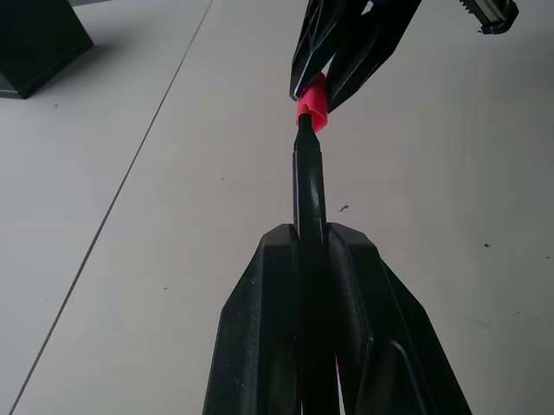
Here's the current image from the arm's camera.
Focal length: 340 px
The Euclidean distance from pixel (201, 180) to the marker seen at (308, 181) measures 14.6 cm.
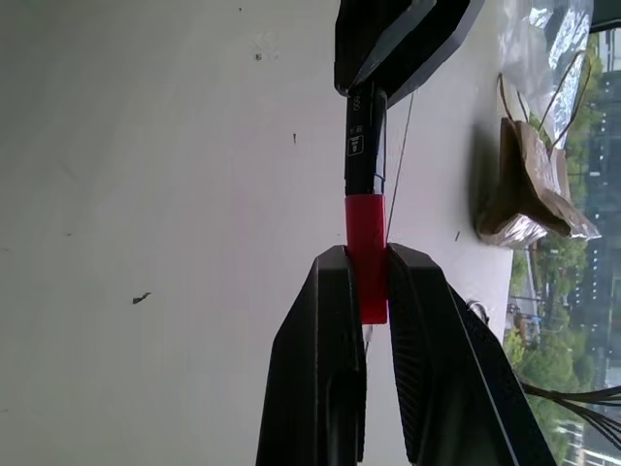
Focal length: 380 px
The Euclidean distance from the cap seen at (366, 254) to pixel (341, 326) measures 3.5 cm.
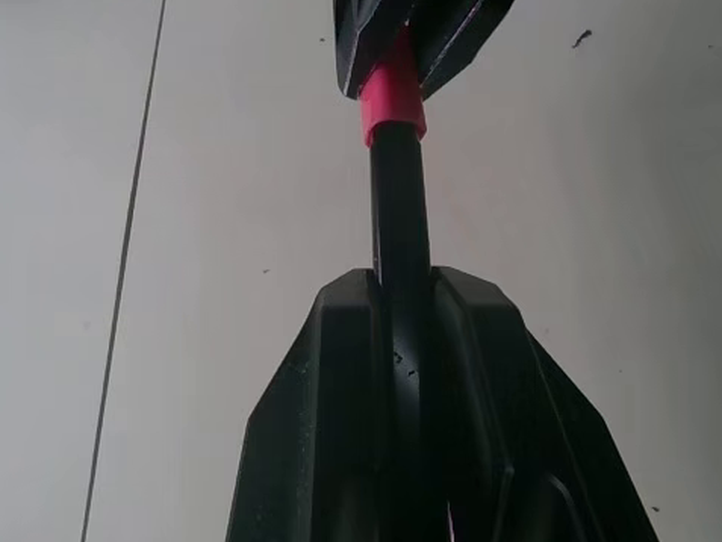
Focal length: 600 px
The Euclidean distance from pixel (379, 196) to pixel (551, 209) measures 6.7 cm.
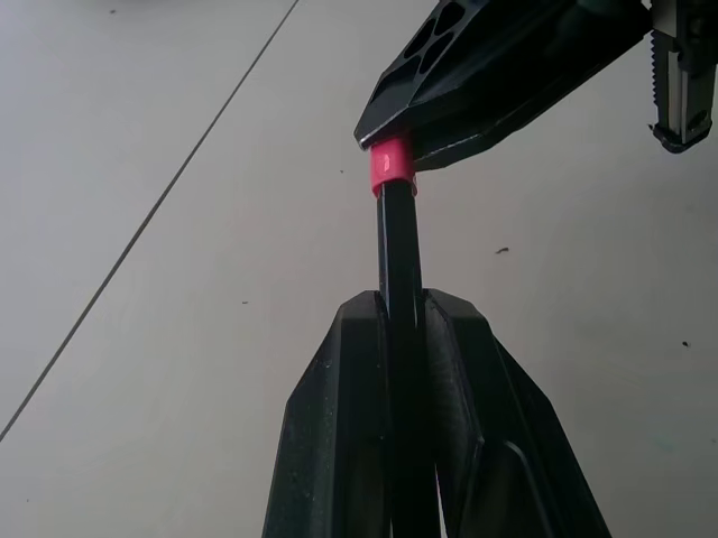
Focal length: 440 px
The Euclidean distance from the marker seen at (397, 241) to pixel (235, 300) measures 9.7 cm.
